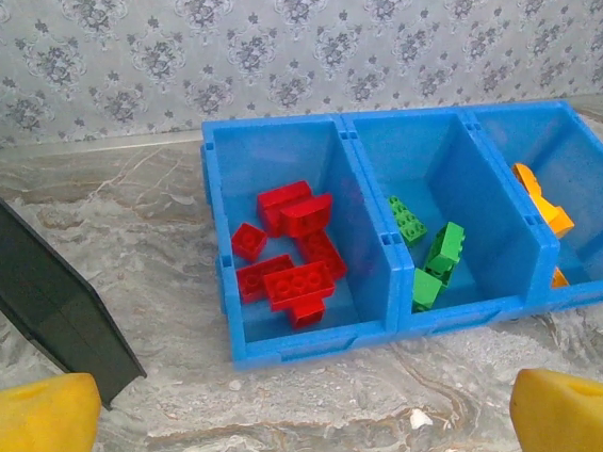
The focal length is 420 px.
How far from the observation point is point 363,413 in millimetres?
392

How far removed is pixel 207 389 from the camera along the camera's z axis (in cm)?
38.8

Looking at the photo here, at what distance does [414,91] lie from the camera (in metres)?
0.671

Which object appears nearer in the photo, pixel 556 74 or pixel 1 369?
pixel 1 369

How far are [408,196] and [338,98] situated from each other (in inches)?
7.73

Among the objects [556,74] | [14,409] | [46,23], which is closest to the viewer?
[14,409]

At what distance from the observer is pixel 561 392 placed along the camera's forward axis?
76 millimetres

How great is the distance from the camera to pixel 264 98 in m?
0.606

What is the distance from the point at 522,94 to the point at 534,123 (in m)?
0.247

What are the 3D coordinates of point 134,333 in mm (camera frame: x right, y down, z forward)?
(-167, 107, 412)

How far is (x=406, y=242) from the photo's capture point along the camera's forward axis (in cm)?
49.7

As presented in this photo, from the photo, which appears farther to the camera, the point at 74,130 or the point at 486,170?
the point at 74,130

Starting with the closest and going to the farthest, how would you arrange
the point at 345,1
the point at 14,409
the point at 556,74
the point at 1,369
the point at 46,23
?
the point at 14,409, the point at 1,369, the point at 46,23, the point at 345,1, the point at 556,74

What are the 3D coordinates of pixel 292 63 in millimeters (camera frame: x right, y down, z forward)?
(-13, -220, 572)

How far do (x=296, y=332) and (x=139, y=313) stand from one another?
16.3 centimetres

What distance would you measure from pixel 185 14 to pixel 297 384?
0.425m

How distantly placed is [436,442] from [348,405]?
3.44 inches

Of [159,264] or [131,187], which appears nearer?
[159,264]

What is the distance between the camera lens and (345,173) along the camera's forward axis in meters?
0.442

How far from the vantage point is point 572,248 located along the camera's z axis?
0.535m

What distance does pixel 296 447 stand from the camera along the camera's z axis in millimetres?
369

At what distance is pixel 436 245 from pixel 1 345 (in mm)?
452

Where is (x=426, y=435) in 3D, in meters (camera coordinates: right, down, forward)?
(0.118, 0.197, 0.387)
